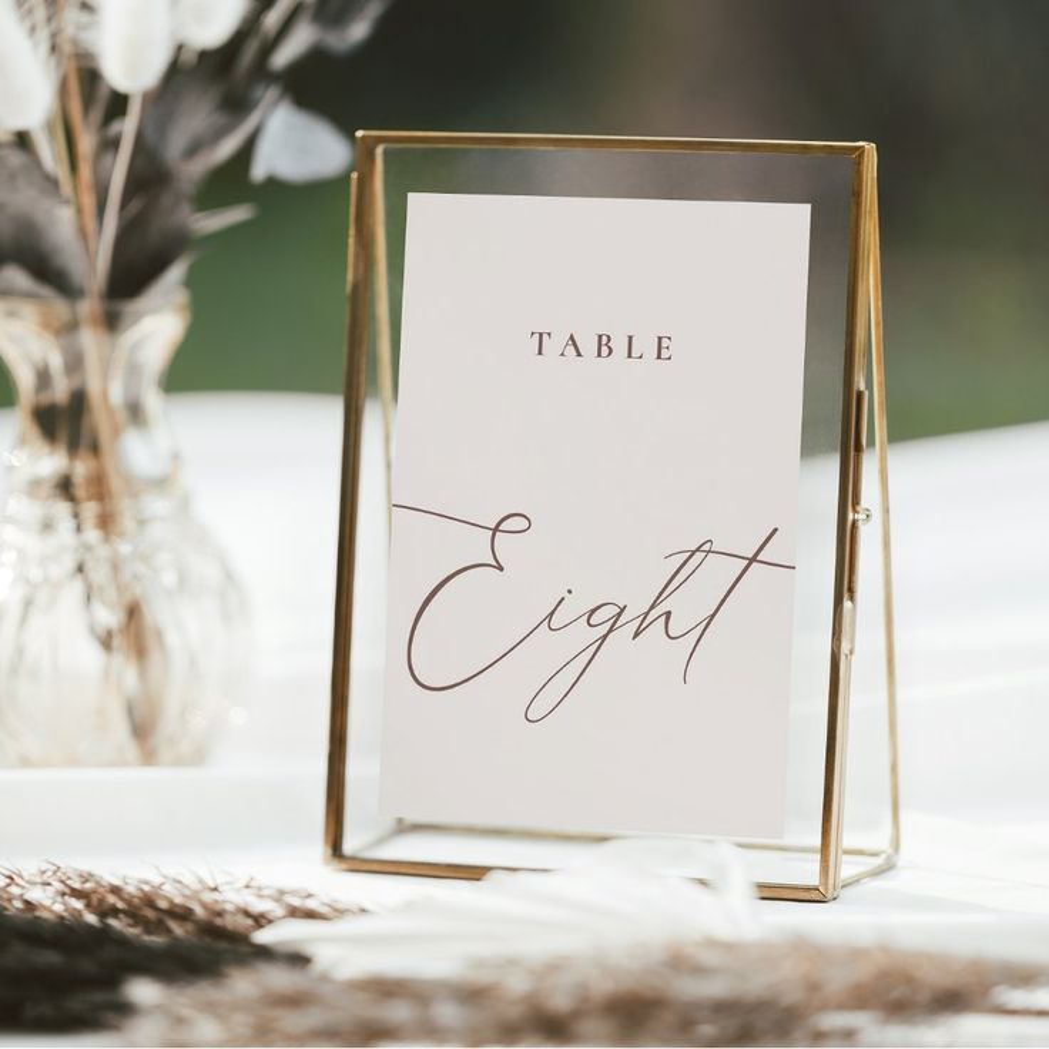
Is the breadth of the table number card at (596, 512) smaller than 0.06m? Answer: Nope.
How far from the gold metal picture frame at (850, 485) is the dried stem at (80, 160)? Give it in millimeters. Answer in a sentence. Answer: A straight line from the dried stem at (80, 160) to the gold metal picture frame at (850, 485) would be 257mm long.
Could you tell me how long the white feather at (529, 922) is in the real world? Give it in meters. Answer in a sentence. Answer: The real-world length of the white feather at (529, 922) comes to approximately 0.108m.
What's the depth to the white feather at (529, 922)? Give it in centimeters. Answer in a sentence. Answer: In camera coordinates, the white feather at (529, 922) has a depth of 51.3cm.
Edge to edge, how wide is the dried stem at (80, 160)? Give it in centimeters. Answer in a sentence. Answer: The dried stem at (80, 160) is approximately 0.4cm in width.
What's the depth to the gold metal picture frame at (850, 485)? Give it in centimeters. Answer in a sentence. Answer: The gold metal picture frame at (850, 485) is at a depth of 56.2cm.
